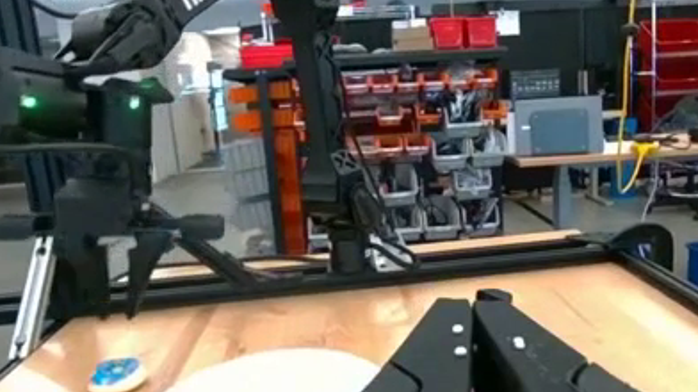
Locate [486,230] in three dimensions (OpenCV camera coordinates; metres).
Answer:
(0.549, 0.137, 2.230)

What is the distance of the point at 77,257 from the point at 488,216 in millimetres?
1883

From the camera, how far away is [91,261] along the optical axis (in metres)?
0.512

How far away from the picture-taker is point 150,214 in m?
0.530

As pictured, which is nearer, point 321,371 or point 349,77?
point 321,371

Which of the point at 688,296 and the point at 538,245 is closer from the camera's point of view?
the point at 688,296

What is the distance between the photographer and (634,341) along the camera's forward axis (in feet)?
1.745

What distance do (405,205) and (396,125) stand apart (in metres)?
0.308

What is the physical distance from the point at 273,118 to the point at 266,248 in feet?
1.966

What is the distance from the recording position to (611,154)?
2123 millimetres

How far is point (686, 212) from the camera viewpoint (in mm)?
3339

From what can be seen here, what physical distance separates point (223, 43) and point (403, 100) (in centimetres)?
294.6

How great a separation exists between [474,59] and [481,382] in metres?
2.186

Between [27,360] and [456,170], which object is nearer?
[27,360]

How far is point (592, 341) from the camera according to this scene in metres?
0.542

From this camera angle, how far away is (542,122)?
217.4 centimetres

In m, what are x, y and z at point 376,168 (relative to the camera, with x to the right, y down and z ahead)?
(0.111, -0.104, 2.195)

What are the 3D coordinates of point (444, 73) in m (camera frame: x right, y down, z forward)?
(0.365, -0.460, 2.164)

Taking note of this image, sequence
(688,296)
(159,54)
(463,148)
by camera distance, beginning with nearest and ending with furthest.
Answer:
(159,54) < (688,296) < (463,148)

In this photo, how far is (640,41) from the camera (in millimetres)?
3383

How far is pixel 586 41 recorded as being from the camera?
3.436m

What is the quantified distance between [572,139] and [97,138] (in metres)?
1.988

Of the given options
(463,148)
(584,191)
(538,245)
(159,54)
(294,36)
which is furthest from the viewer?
(584,191)
